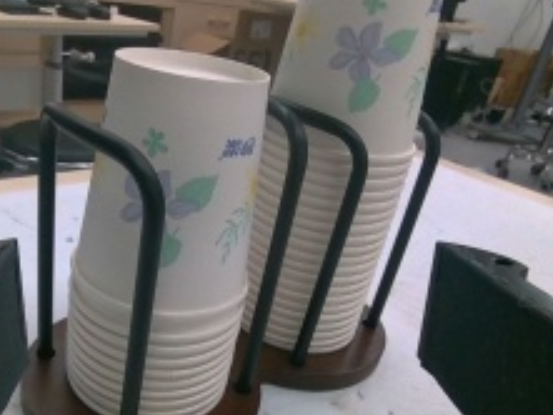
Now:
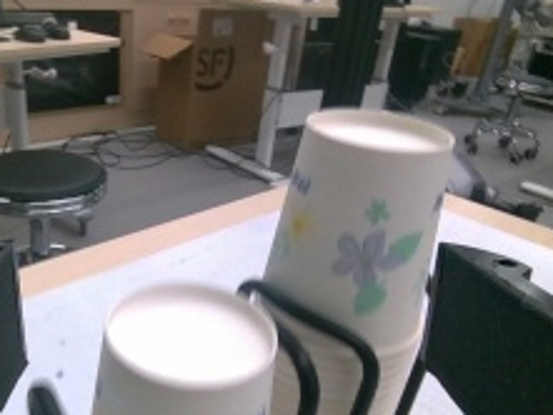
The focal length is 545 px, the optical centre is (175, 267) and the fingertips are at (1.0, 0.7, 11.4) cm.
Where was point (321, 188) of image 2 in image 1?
out of view
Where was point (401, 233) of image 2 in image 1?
[397, 28]
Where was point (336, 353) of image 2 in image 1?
[330, 153]
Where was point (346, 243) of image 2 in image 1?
[344, 36]
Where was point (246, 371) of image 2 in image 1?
[241, 81]
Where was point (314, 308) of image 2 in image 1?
[312, 107]
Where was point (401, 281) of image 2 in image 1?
[395, 80]
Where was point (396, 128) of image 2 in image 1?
out of view
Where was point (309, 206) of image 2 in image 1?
[312, 6]
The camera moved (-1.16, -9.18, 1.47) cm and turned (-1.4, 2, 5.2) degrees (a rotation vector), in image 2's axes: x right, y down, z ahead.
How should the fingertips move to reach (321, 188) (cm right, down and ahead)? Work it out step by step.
In image 1: out of view, so can't triangulate
Estimated depth ≈ 19.6 cm
Right of the camera = (x - centre x) × depth / focal length = (321 - 175) × 19.6 / 545 = 5.3 cm
Down from the camera = (y - centre y) × depth / focal length = (188 - 267) × 19.6 / 545 = -2.8 cm
From the fingertips = (right, down, depth) - fingertips = (5.3, -2.8, 19.6) - (1.0, 0.7, 11.4) = (4.3, -3.5, 8.2) cm
Would the fingertips close on that exact spot? no
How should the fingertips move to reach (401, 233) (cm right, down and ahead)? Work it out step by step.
In image 1: (397, 28)
Lens distortion: small
Corrected for the turn = (397, 28) rotated by (1.4, -2, -5.2) degrees = (355, -3)
Shift in y = -3 - 233 = -236 px
Pixels from centre = -3 - 267 = -270 px
Depth = (focal length × move down - pixels from centre × move ahead) / shift = (545 × (-9.18) - (-270) × 1.47) / (-236) = (-5003.1 - (-396.9)) / (-236) = -4606.2 / (-236) = 19.5 cm
Right of the camera = (x - centre x) × depth / focal length = (401 - 175) × 19.5 / 545 = 8.1 cm
Down from the camera = (y - centre y) × depth / focal length = (233 - 267) × 19.5 / 545 = -1.2 cm
From the fingertips = (right, down, depth) - fingertips = (8.1, -1.2, 19.5) - (1.0, 0.7, 11.4) = (7.1, -1.9, 8.1) cm
Would the fingertips close on that exact spot? no
